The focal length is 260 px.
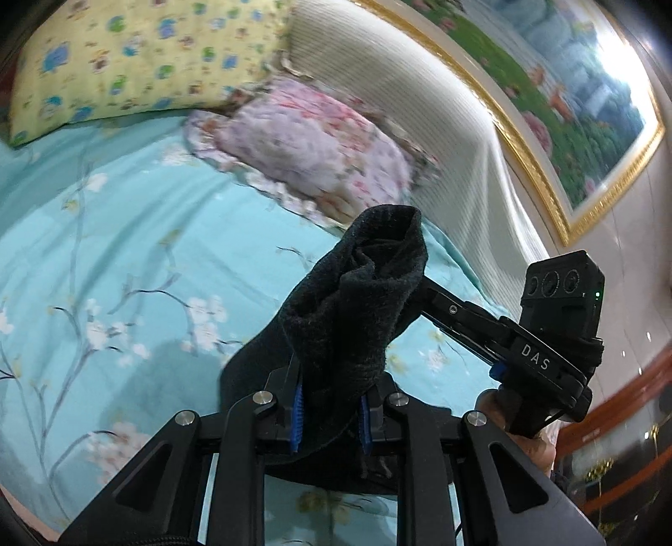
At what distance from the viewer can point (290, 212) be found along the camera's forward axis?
40.6 centimetres

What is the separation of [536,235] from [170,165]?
985 millimetres

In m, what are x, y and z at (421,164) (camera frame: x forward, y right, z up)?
(0.511, 0.205, 0.265)

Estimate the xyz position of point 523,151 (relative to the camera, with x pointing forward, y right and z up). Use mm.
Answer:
(590, 638, 431)

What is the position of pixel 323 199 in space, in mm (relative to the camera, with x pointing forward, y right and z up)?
(443, -12, 146)

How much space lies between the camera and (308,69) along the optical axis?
0.41m

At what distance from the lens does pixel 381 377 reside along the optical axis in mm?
93

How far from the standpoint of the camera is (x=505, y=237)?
614 mm

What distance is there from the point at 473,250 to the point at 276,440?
2.382 ft

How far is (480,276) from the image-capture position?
0.69 m

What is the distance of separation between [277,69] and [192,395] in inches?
22.01

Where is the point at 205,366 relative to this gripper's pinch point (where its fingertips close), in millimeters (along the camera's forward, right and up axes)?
(73, -111, -40)

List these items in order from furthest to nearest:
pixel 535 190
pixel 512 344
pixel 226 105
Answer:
pixel 535 190 → pixel 226 105 → pixel 512 344

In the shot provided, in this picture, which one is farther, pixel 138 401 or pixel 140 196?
pixel 140 196

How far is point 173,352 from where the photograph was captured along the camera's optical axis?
19.0 centimetres

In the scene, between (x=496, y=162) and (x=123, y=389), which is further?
(x=496, y=162)

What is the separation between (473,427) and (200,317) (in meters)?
0.24

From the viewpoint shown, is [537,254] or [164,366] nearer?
[164,366]

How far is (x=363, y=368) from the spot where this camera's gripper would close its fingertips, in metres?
0.05

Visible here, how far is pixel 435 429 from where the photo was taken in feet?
0.20

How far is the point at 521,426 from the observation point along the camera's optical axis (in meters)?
0.12

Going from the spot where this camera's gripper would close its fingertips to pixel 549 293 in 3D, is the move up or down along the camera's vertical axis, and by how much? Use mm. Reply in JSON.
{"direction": "up", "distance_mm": 26}

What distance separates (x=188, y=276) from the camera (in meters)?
0.24

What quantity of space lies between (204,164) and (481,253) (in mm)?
707

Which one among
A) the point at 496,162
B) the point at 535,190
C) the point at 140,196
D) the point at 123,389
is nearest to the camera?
the point at 123,389

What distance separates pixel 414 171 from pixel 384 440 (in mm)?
564

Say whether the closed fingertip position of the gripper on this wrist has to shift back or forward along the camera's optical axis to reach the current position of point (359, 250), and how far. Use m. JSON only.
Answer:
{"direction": "back", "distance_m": 0.023}
